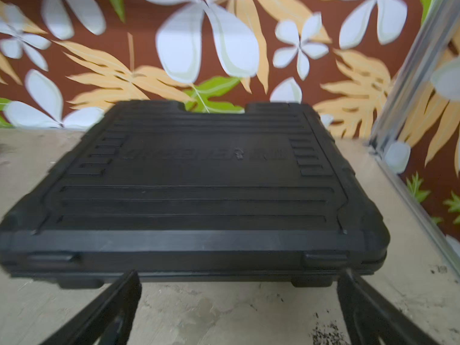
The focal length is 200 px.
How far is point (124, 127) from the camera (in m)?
0.299
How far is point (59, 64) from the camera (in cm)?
39.3
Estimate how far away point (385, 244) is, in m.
0.183
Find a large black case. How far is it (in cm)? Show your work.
Position in the image: (194, 191)
Edges: (26, 194), (365, 192)
Size in the image = sqrt((365 - 26)^2 + (194 - 192)^2) = 339 px
Real size ≈ 34.7 cm
Distance from the camera = focal length * real size / size in the image = 200 * 34.7 / 339 = 20.5 cm
